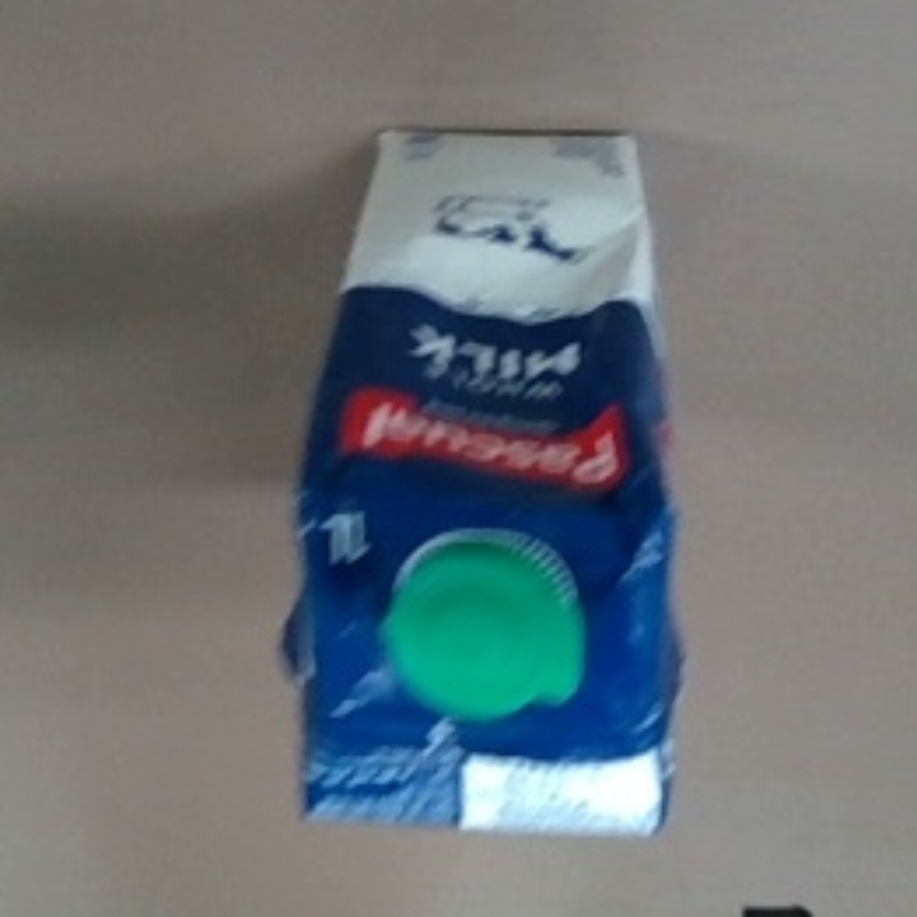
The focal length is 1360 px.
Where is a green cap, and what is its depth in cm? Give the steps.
Pixel: (481, 624)
Opposite edges: (383, 626), (582, 626)
Apparent size = 582 - 383 = 199 px
True size ≈ 3.5 cm
Depth = focal length · true size / apparent size = 1360 · 3.5 / 199 = 23.9 cm
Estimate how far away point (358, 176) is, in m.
0.410
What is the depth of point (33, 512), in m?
0.475
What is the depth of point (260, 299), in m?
0.431
